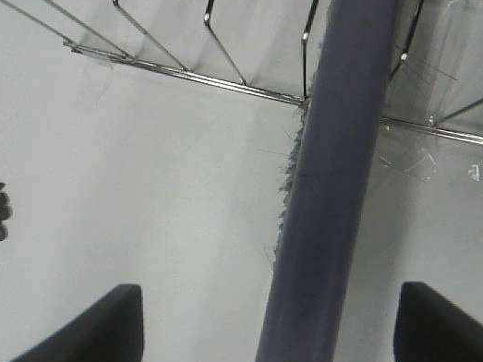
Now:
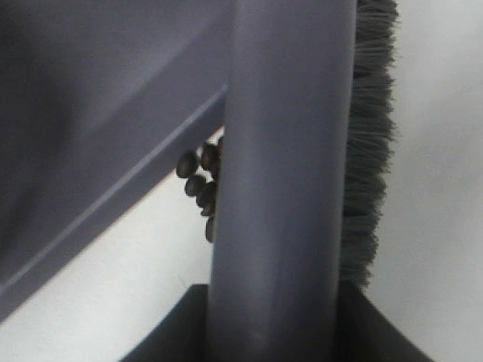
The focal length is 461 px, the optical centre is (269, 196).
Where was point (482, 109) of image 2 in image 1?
[22, 112]
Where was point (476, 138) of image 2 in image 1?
[24, 129]
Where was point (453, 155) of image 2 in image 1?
[17, 142]
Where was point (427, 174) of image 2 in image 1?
[7, 157]
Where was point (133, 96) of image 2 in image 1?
out of view
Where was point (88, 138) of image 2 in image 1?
out of view
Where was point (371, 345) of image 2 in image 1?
on the gripper
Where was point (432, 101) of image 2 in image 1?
out of view
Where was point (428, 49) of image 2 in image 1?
out of view
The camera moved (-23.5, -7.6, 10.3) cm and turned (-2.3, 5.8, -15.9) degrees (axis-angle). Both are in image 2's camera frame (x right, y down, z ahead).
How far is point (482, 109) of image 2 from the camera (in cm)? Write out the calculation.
Match in image 1: (22, 112)
Lens distortion: small
Corrected for the turn = (22, 112) rotated by (2.3, -5.8, 15.9) degrees = (-6, 11)
Disparity in x = -6 − 482 = -488 px
Pixels from centre = -6 − 269 = -275 px
Depth = (focal length × move right − pixels from centre × move ahead) ÷ disparity = (461 × (-23.5) − (-275) × 10.3) ÷ (-488) = (-10833.5 − (-2832.5)) ÷ (-488) = -8001 ÷ (-488) = 16.4 cm
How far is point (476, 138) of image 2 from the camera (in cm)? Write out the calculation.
Match in image 1: (24, 129)
Lens distortion: small
Corrected for the turn = (24, 129) rotated by (2.3, -5.8, 15.9) degrees = (-9, 30)
Disparity in x = -9 − 476 = -485 px
Pixels from centre = -9 − 269 = -278 px
Depth = (focal length × move right − pixels from centre × move ahead) ÷ disparity = (461 × (-23.5) − (-278) × 10.3) ÷ (-485) = (-10833.5 − (-2863.4)) ÷ (-485) = -7970.1 ÷ (-485) = 16.4 cm
